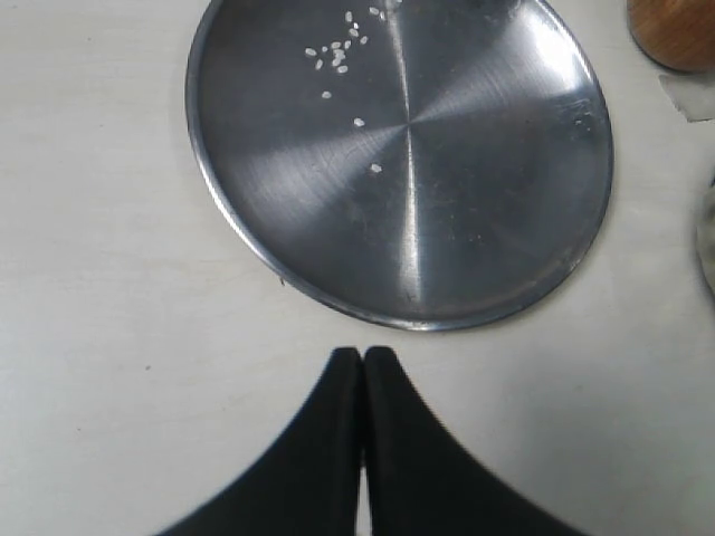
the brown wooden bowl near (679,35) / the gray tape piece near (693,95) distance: 4.7 cm.
